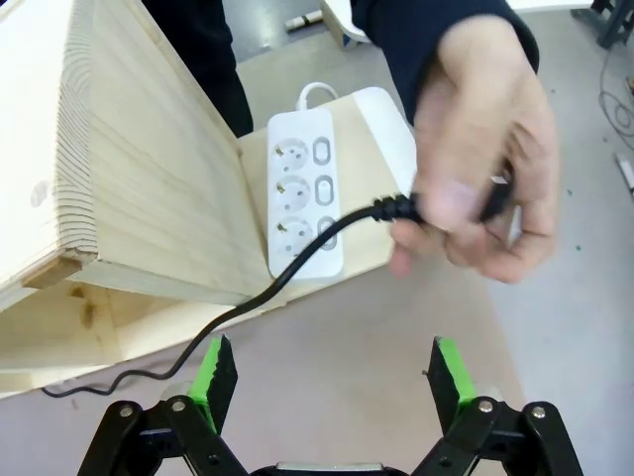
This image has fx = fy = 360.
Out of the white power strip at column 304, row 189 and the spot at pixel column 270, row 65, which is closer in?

white power strip at column 304, row 189

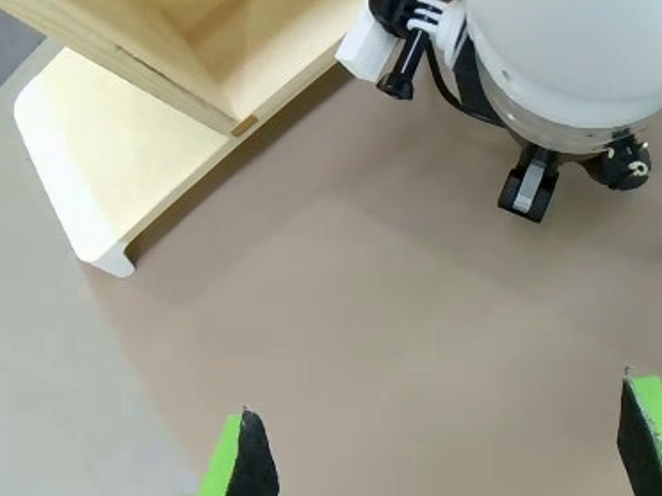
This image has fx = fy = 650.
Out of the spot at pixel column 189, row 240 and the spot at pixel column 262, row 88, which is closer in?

spot at pixel column 262, row 88

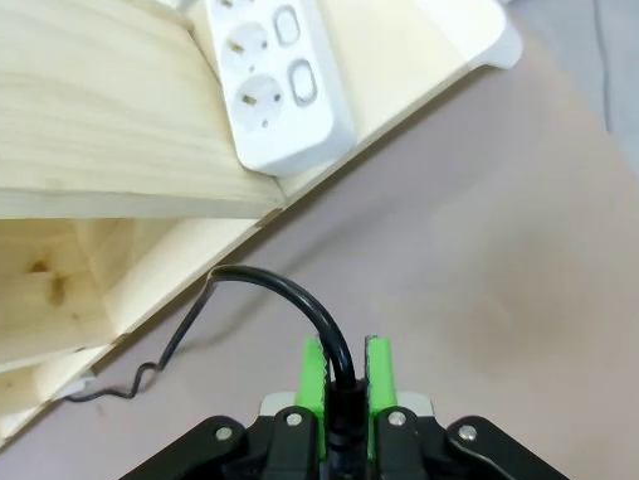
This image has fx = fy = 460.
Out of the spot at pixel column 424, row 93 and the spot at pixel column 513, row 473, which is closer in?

spot at pixel column 513, row 473

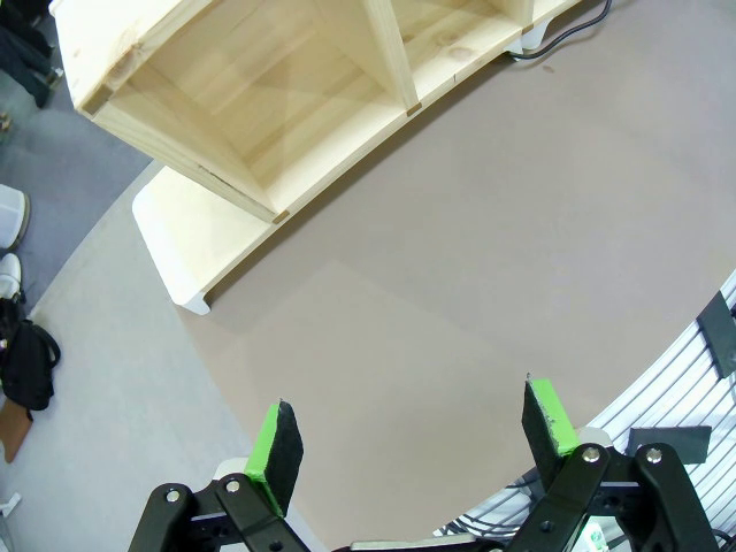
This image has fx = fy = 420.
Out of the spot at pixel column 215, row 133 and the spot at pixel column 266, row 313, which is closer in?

spot at pixel column 215, row 133

